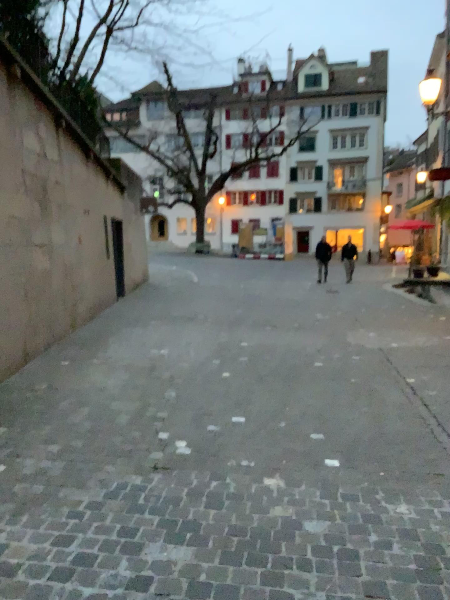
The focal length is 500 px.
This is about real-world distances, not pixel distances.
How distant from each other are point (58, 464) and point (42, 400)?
47.0 inches

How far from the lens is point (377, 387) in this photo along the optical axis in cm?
467

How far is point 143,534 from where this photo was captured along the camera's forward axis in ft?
7.55

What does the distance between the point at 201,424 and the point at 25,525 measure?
1.53 metres

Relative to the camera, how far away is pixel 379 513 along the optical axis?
8.30 ft

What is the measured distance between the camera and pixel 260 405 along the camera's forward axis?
4.11 meters

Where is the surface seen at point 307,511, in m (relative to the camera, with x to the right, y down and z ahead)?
(0.42, 1.10, 2.53)

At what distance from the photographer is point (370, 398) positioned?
4348 mm

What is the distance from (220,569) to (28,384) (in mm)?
2943

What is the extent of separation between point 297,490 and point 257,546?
56 cm

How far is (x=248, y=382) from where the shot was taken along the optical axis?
4727 millimetres

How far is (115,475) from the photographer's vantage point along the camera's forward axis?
2834mm

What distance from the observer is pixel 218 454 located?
316 cm

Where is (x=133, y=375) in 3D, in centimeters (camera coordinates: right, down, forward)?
(-87, 78, 481)

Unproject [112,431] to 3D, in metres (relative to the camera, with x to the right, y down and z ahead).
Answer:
(-0.77, 0.95, 3.46)

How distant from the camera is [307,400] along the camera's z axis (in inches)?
167

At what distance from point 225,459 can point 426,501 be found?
1.16m
